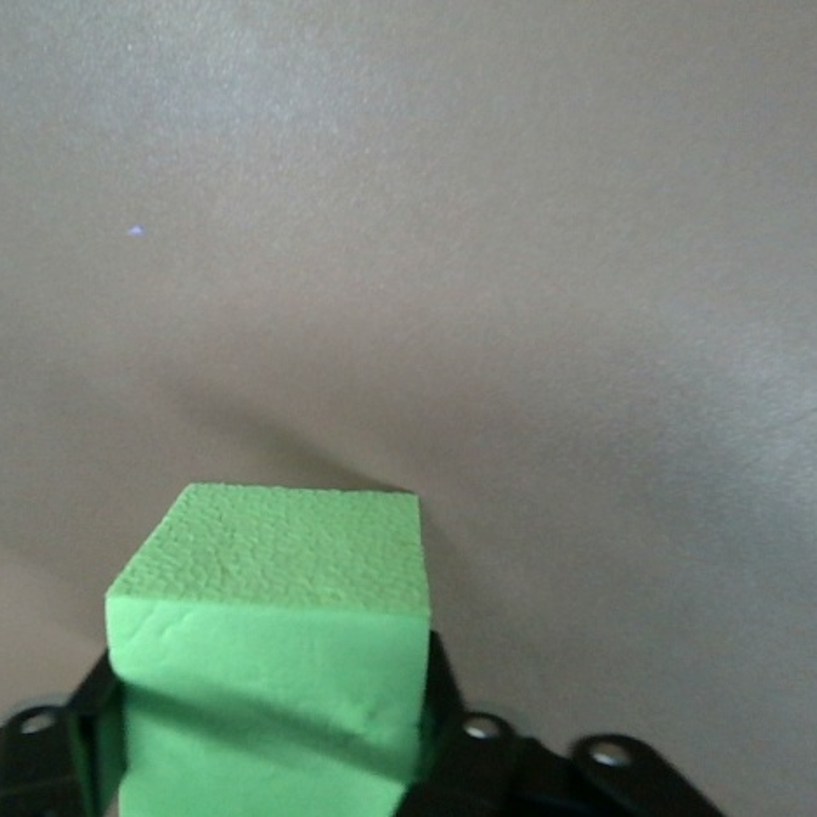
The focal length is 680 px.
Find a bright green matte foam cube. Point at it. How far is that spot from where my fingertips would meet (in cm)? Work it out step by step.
Where the fingertips would meet: pixel (279, 682), depth ≈ 16.4 cm
Bright green matte foam cube: pixel (267, 618), depth ≈ 12.6 cm
Ahead = object depth - fingertip depth = 12.6 - 16.4 = -3.8 cm
Right of the fingertips ≈ 0.0 cm
Down from the fingertips ≈ -2.7 cm
Distance = √(ahead² + right² + down²) = √((-3.8)² + 0.0² + (-2.7)²) = 4.7 cm
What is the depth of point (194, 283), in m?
0.17
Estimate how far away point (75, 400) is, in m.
0.18
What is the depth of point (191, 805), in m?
0.14
